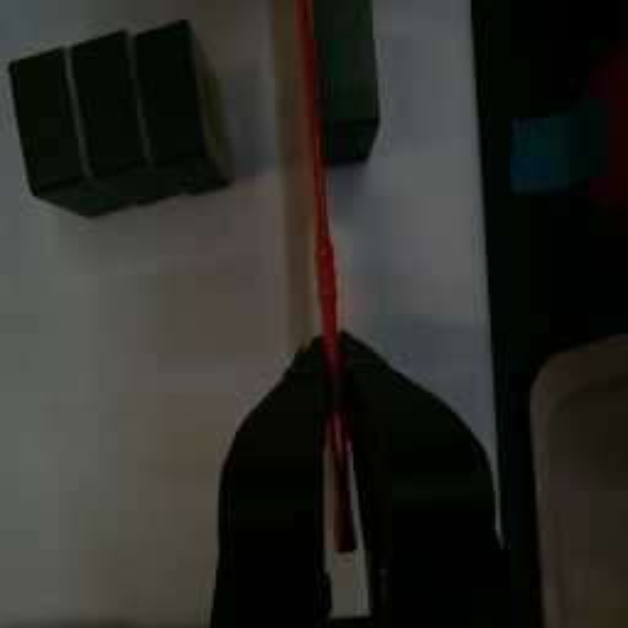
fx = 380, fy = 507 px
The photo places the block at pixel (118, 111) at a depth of 127 millimetres.
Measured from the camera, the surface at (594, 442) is 166 millimetres away.
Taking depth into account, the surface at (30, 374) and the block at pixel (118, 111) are 107 millimetres apart.
